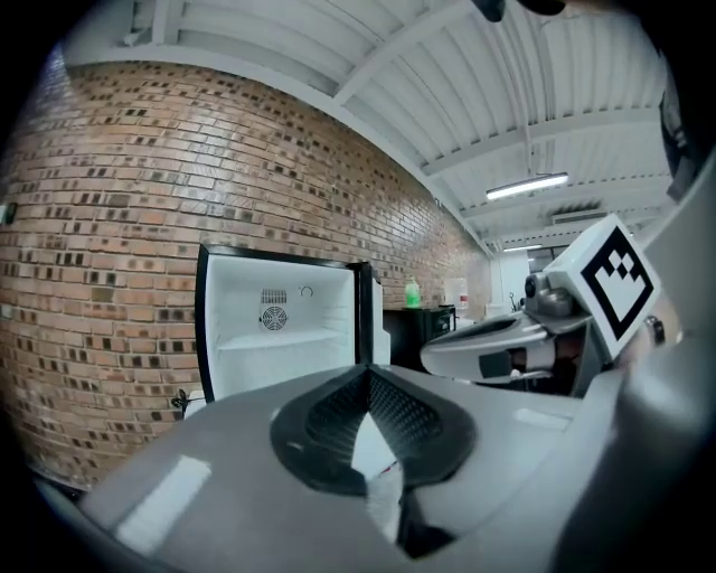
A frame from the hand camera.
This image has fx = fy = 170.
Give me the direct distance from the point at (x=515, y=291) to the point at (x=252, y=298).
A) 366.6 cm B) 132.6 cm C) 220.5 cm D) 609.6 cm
D
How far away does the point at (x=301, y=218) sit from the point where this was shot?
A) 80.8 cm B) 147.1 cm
A
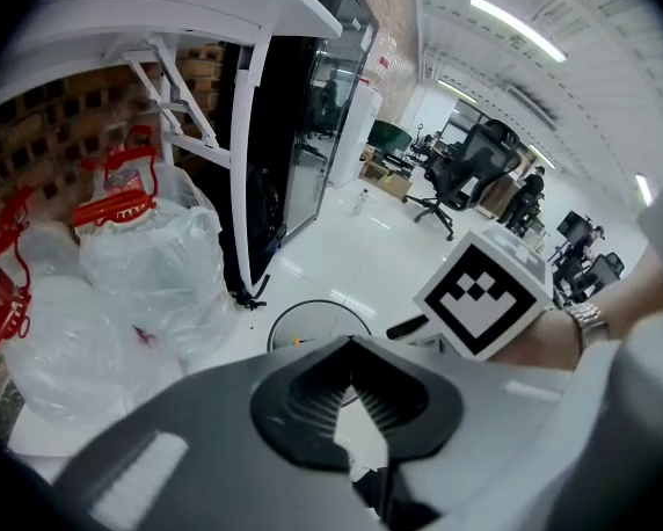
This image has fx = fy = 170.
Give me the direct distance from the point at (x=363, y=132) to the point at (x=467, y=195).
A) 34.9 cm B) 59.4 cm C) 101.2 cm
C
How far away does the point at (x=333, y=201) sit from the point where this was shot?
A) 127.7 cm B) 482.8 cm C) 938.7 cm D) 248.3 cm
A
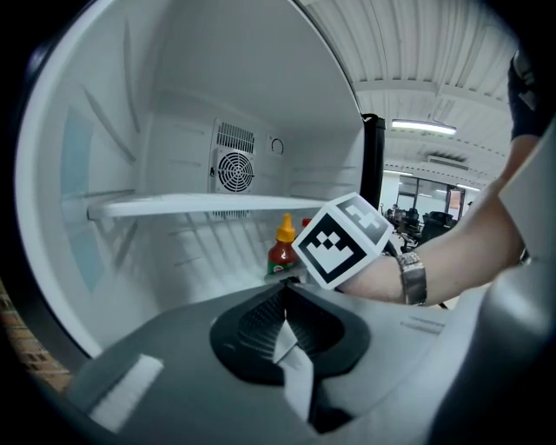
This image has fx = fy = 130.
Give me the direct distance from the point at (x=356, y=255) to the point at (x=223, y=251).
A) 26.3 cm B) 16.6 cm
A
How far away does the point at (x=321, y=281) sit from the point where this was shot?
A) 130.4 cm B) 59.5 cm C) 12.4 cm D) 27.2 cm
C
